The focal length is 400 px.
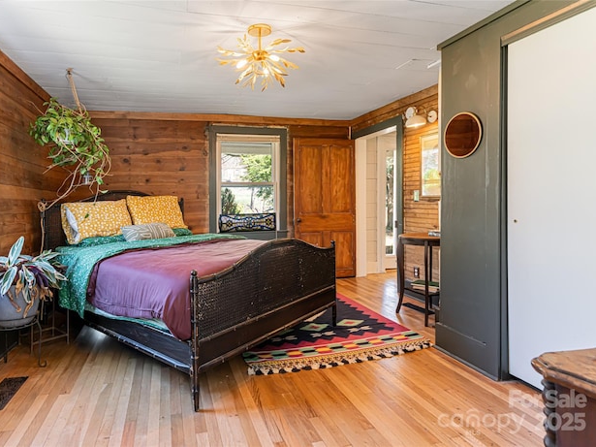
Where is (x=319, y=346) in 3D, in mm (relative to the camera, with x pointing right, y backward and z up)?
(173, -3228, -994)

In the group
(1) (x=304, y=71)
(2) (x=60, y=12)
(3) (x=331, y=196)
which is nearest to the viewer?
(2) (x=60, y=12)

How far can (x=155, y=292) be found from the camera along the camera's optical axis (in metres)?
2.42

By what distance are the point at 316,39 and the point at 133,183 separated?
332cm

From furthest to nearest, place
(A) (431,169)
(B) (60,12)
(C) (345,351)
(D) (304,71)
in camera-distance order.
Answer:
(A) (431,169), (D) (304,71), (C) (345,351), (B) (60,12)

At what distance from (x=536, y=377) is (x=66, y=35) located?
3826 millimetres

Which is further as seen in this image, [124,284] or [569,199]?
[124,284]

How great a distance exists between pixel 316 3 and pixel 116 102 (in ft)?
10.4

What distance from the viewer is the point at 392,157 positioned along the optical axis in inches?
269

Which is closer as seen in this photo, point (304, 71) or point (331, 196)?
point (304, 71)

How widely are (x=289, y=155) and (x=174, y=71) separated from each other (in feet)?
8.21

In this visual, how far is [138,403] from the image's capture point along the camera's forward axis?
7.66ft

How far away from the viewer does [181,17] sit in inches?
103

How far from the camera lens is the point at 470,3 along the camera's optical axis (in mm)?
2438

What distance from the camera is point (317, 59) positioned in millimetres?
3428

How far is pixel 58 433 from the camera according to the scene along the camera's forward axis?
2.02m

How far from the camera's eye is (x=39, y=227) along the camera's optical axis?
4019 mm

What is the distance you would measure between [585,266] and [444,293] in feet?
3.66

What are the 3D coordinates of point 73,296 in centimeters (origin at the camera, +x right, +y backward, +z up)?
(-178, -317, -58)

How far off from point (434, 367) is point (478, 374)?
0.28m

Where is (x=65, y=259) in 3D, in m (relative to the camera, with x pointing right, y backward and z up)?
(-2.01, -3.47, -0.31)

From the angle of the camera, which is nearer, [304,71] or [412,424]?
[412,424]

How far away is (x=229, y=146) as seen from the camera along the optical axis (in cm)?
572
